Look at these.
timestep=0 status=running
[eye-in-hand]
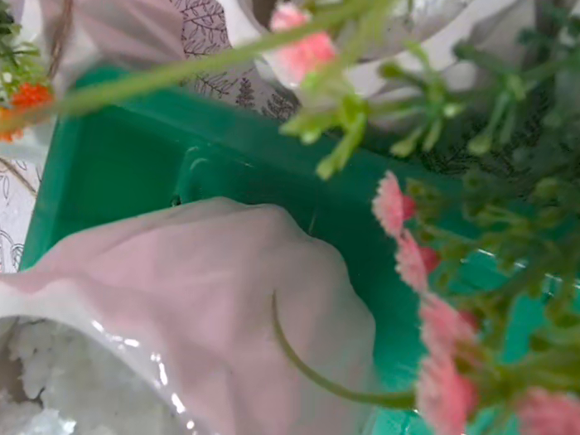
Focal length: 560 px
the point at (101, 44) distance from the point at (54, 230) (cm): 6.1
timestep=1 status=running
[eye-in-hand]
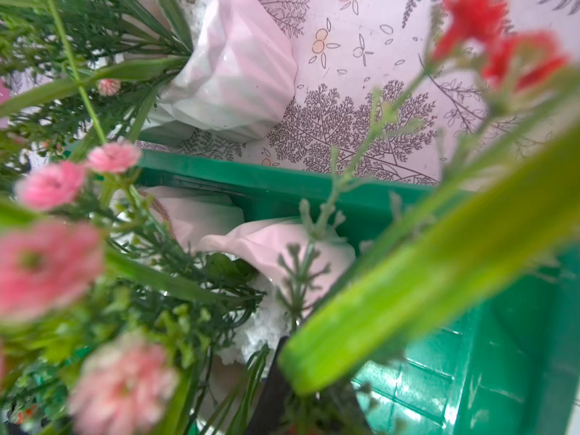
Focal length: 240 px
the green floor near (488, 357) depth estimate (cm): 13.2
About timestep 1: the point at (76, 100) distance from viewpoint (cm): 12.0
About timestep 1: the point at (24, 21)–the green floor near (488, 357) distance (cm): 26.6
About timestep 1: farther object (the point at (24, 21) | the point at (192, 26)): point at (192, 26)
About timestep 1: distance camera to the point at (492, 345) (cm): 13.1
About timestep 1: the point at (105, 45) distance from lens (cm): 12.2
